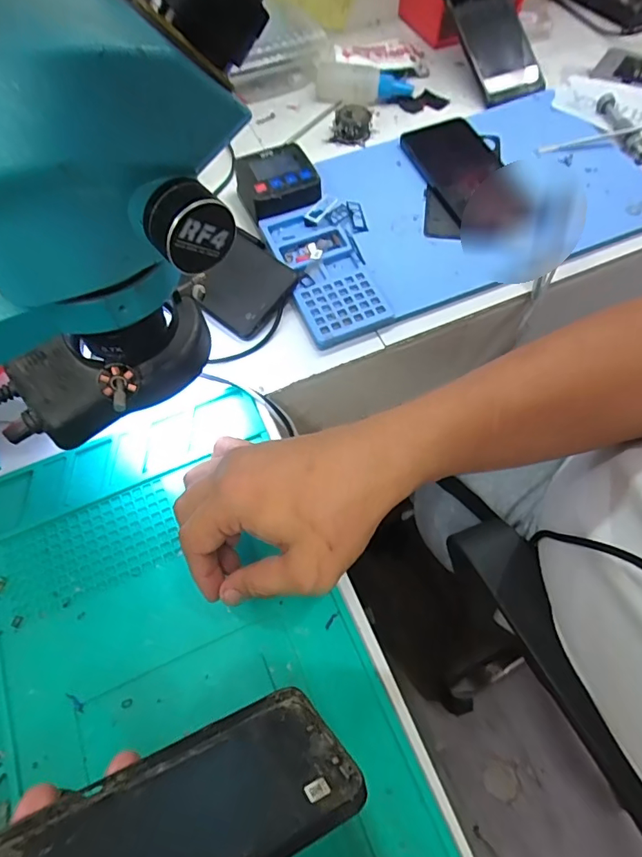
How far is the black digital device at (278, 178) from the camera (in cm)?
48.8
